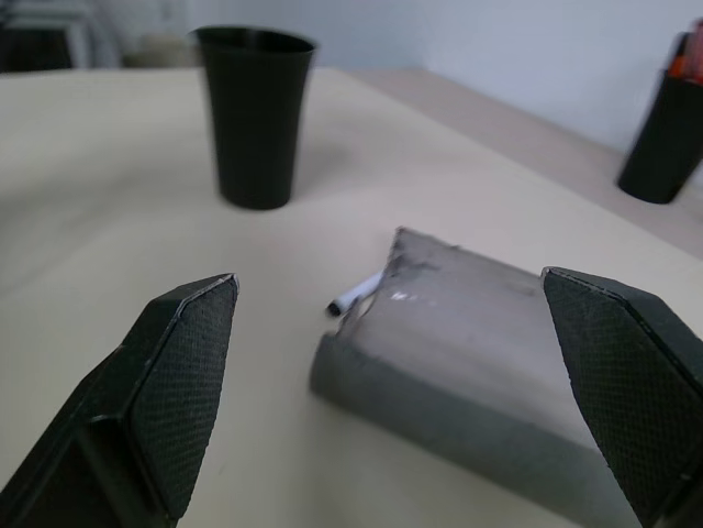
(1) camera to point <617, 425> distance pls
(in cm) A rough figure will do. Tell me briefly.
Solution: Roughly 7 centimeters from the viewpoint.
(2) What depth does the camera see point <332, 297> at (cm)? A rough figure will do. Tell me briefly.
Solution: Around 26 centimeters.
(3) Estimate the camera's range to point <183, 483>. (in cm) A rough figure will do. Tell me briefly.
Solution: About 7 centimeters from the camera.
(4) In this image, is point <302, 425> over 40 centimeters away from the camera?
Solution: no
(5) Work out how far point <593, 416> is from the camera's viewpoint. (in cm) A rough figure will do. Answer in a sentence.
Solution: It's roughly 8 centimeters from the lens.
